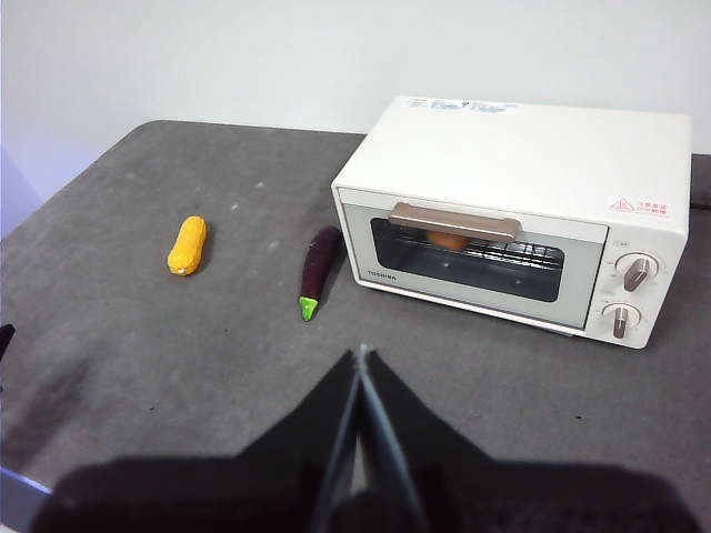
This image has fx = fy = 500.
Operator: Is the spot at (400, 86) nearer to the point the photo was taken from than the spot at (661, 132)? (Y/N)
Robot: N
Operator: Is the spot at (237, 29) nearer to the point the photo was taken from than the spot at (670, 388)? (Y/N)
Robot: N
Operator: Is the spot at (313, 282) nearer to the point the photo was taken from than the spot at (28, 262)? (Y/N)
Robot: Y
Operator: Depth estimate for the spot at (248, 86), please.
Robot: 1026 mm
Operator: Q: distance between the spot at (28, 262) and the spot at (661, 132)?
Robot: 966 mm
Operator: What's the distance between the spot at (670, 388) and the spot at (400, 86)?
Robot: 643 mm
